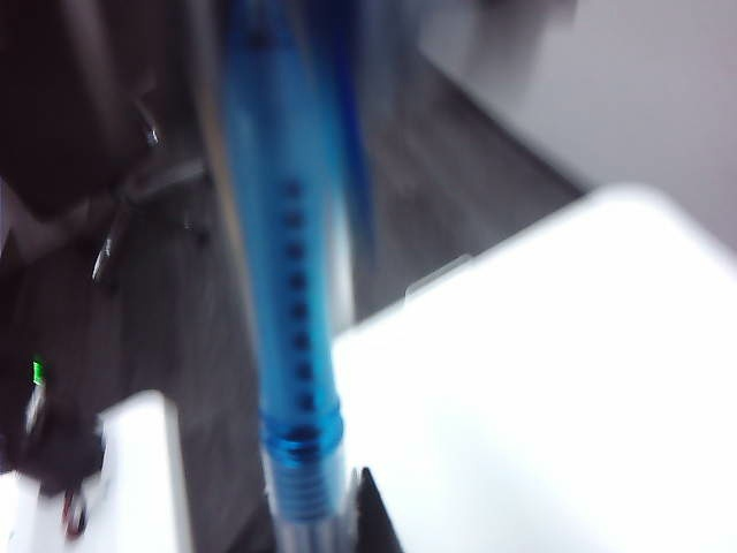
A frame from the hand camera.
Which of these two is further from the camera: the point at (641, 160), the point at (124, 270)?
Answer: the point at (124, 270)
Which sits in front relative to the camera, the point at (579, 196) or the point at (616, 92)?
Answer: the point at (616, 92)
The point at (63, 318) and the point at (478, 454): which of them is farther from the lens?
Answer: the point at (63, 318)
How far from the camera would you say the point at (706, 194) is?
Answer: 104.3 cm
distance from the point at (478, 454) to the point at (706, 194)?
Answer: 89.2 cm
